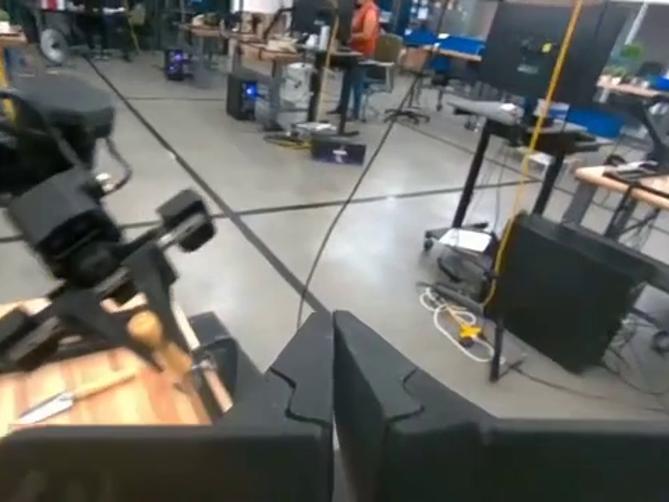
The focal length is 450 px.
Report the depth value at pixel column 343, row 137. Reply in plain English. The photo places pixel column 343, row 137 at a depth of 481 centimeters.
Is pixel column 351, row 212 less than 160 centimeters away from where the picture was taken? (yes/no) no
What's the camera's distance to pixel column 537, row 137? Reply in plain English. The camera is separated from pixel column 537, row 137 by 231 centimeters.
